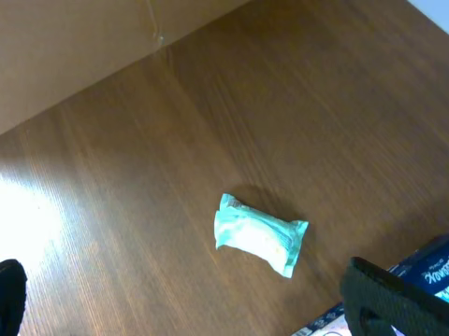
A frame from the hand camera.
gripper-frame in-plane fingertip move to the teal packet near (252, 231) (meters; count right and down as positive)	0.07, 0.17
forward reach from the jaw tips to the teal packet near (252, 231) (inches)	10
